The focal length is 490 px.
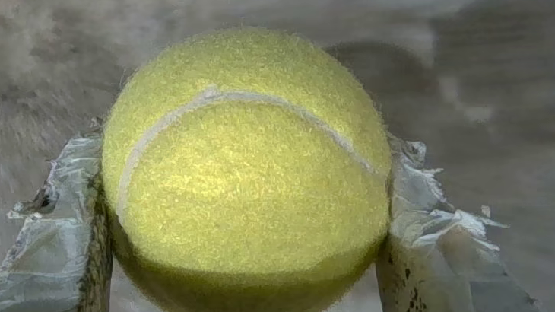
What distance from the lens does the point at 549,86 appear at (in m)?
0.238

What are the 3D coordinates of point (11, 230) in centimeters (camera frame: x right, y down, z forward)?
(-13.5, 3.8, 23.1)

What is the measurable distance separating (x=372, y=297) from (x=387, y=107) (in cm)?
9.5

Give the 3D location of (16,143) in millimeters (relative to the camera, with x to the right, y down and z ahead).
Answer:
(-126, -6, 222)

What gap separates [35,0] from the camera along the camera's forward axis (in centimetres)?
20.8

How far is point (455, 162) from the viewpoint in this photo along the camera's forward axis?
0.242 m

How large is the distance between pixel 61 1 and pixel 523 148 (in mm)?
219

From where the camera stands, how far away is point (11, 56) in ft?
0.698

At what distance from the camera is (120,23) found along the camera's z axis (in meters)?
0.214

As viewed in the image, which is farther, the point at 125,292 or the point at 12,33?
the point at 125,292

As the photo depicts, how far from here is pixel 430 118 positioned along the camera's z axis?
0.776 feet

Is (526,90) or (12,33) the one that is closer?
(12,33)

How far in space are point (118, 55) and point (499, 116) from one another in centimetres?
17.3

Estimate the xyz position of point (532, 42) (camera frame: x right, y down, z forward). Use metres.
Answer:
(0.108, -0.048, 0.232)

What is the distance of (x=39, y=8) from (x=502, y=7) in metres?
0.201

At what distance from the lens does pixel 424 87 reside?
9.18 inches

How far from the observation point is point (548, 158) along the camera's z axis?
0.245 metres

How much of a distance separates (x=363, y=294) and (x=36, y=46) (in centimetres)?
19.7

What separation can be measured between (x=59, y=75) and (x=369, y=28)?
141mm

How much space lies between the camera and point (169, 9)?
215mm
